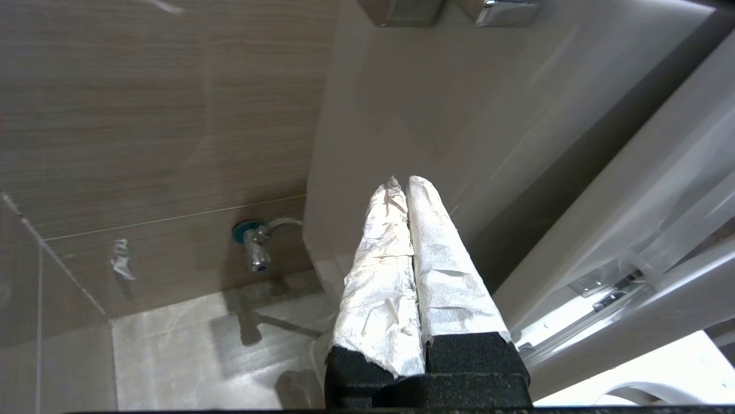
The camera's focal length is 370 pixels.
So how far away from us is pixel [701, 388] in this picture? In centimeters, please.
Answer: 39.4 cm
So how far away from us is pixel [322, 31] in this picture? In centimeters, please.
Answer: 38.1 cm
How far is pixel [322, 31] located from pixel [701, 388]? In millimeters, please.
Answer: 545 mm
